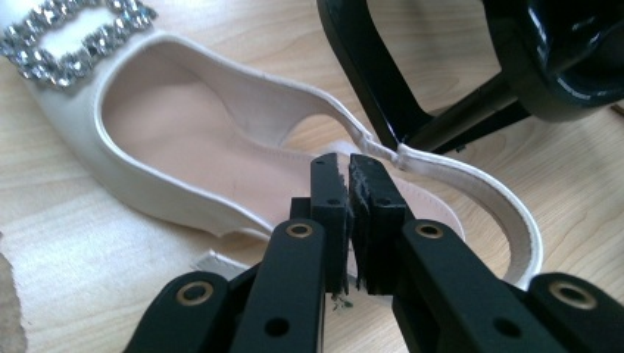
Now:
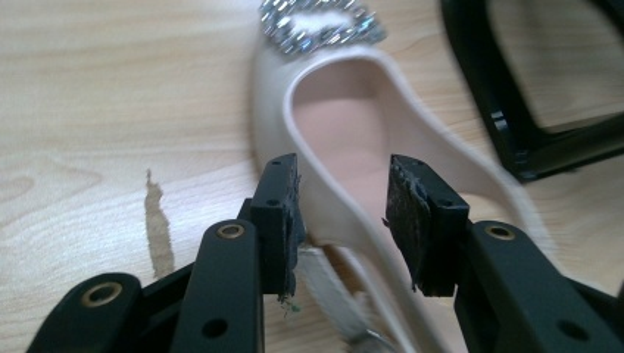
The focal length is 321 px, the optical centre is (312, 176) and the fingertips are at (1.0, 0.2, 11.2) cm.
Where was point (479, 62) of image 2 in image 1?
[358, 55]
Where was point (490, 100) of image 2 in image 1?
[372, 91]
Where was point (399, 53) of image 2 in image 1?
[276, 54]
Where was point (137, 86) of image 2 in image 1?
out of view
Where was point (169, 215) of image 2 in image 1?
[13, 257]
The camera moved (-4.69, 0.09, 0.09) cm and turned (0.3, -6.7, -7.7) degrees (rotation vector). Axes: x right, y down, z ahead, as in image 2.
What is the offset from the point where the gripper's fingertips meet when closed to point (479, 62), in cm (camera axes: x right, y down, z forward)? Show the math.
Same point in image 1: (358, 55)
Lens distortion: small
With the camera's turn undone = (358, 55) rotated by (-0.3, 6.7, 7.7) degrees = (413, 64)
Parallax in x = 413 − 479 = -66 px
Pixels from centre = 413 − 312 = 101 px
Depth = (focal length × move right − pixels from centre × move ahead) ÷ parallax = (321 × (-4.69) − 101 × 0.09) ÷ (-66) = (-1505.49 − 9.09) ÷ (-66) = -1514.58 ÷ (-66) = 22.9 cm
Right of the camera ≈ 12.0 cm
Down from the camera ≈ -8.3 cm
Offset = (right, down, depth) − fingertips = (12.0, -8.3, 22.9) − (1.0, 0.2, 11.2) = (11.0, -8.5, 11.7) cm
Would the fingertips close on that exact spot? no
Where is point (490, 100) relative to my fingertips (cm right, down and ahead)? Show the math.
Same point in image 1: (372, 91)
Lens distortion: small
With the camera's turn undone = (372, 91) rotated by (-0.3, 6.7, 7.7) degrees = (423, 102)
Parallax in x = 423 − 490 = -67 px
Pixels from centre = 423 − 312 = 111 px
Depth = (focal length × move right − pixels from centre × move ahead) ÷ parallax = (321 × (-4.69) − 111 × 0.09) ÷ (-67) = (-1505.49 − 9.99) ÷ (-67) = -1515.48 ÷ (-67) = 22.6 cm
Right of the camera ≈ 12.7 cm
Down from the camera ≈ -5.4 cm
Offset = (right, down, depth) − fingertips = (12.7, -5.4, 22.6) − (1.0, 0.2, 11.2) = (11.7, -5.6, 11.4) cm
Would the fingertips close on that exact spot? no
